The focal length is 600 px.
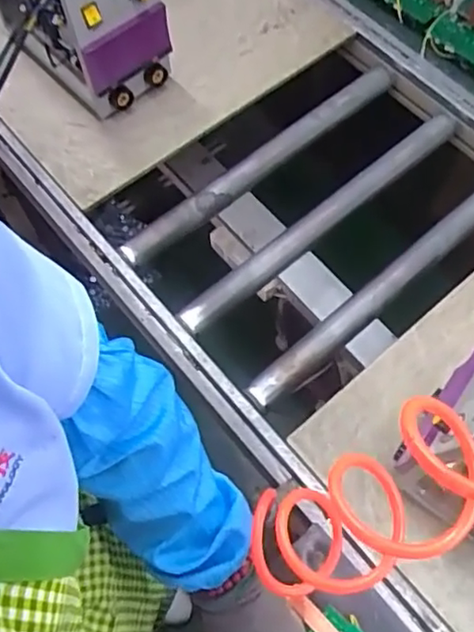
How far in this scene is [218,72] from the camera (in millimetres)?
1024

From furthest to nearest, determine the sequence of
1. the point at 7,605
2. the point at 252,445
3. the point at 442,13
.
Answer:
the point at 442,13, the point at 252,445, the point at 7,605

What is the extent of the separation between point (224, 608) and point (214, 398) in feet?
1.04

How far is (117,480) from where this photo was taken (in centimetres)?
45.9

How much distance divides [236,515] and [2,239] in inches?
11.97

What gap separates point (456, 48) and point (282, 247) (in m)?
0.48

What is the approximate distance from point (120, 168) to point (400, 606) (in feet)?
2.39

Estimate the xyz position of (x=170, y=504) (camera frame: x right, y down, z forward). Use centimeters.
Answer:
(-5.1, 14.6, 47.3)

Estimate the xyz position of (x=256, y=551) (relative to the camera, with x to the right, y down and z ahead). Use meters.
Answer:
(0.017, 0.192, 0.497)

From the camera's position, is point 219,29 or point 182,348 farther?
point 219,29

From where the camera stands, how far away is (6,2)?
1037 mm

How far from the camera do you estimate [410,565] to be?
705 mm

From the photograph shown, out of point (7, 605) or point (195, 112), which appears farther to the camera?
point (195, 112)

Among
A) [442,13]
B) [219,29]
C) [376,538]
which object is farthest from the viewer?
[219,29]

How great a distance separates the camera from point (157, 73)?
0.97 meters

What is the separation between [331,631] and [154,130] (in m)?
0.76

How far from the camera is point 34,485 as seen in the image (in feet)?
0.95

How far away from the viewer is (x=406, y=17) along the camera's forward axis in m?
1.05

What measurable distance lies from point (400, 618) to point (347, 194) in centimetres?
58.3

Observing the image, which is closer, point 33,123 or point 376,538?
point 376,538

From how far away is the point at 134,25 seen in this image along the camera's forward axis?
2.857 feet

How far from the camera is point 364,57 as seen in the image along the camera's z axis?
109.4cm

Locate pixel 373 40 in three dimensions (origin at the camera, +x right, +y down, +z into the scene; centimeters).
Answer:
(24.9, -50.3, 107.4)
